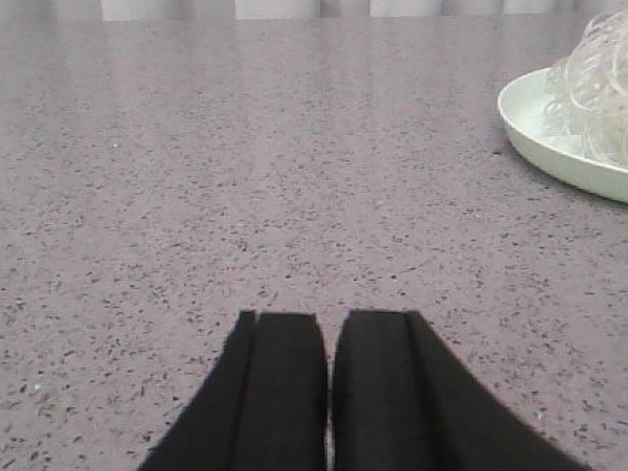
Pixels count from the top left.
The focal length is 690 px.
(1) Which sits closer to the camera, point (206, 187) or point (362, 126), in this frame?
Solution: point (206, 187)
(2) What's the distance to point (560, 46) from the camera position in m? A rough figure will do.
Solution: 0.56
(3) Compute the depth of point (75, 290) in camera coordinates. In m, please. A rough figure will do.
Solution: 0.27
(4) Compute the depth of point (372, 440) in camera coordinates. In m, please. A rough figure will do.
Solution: 0.09
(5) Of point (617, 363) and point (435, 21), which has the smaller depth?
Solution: point (617, 363)
